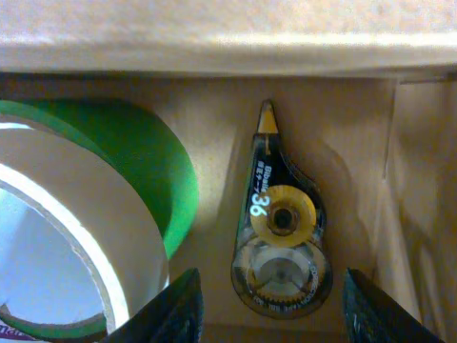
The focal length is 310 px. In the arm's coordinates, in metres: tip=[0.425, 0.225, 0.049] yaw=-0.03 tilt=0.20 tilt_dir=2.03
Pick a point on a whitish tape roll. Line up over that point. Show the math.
Whitish tape roll: pixel (58, 176)
Where the gripper would land: (284, 219)
Error right in the picture ≈ -0.058 m
Error up in the picture ≈ 0.034 m
Picture right, in the arm's axes = (cos(yaw), sin(yaw)) = (cos(-0.03), sin(-0.03)) = (1.000, -0.030)
Picture up, in the arm's axes = (-sin(yaw), cos(yaw)) = (0.030, 1.000)
Move = error right × picture right + error up × picture up = -0.058 × (1.000, -0.030) + 0.034 × (0.030, 1.000) = (-0.057, 0.036) m
New position = tip + move = (0.425, 0.225) + (-0.057, 0.036) = (0.368, 0.261) m
Distance to move = √((-0.057)² + 0.036²) = 0.067 m
Lined up before moving (within 0.02 m)? 0.067 ≥ 0.02, so no
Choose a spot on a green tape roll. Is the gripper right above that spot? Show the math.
Green tape roll: pixel (112, 128)
Where the gripper would land: (284, 219)
Error right in the picture ≈ -0.063 m
Error up in the picture ≈ 0.043 m
Picture right, in the arm's axes = (cos(yaw), sin(yaw)) = (cos(-0.03), sin(-0.03)) = (1.000, -0.030)
Picture up, in the arm's axes = (-sin(yaw), cos(yaw)) = (0.030, 1.000)
Move = error right × picture right + error up × picture up = -0.063 × (1.000, -0.030) + 0.043 × (0.030, 1.000) = (-0.062, 0.045) m
New position = tip + move = (0.425, 0.225) + (-0.062, 0.045) = (0.363, 0.270) m
Distance to move = √((-0.062)² + 0.045²) = 0.077 m
Lined up (within 0.02 m)? 0.077 ≥ 0.02, so no
